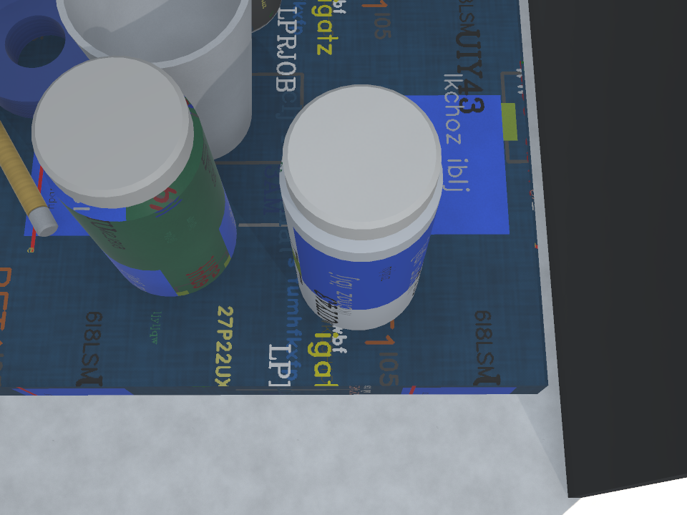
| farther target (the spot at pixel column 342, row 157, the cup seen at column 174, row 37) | The cup seen at column 174, row 37. |
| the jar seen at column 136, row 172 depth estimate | 31 cm. |
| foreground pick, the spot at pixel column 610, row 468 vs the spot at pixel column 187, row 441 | The spot at pixel column 610, row 468. |
